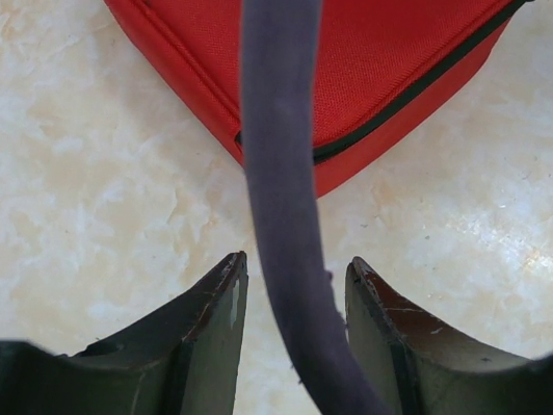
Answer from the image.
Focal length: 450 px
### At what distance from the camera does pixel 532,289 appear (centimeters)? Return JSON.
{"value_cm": 30.5}

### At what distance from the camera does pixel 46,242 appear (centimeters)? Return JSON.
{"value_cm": 34.7}

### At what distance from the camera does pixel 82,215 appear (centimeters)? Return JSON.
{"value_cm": 35.0}

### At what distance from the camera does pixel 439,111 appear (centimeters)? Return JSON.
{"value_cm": 34.3}

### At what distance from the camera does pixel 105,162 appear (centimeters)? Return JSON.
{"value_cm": 35.9}

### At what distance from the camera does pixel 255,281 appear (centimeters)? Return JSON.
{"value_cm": 32.5}

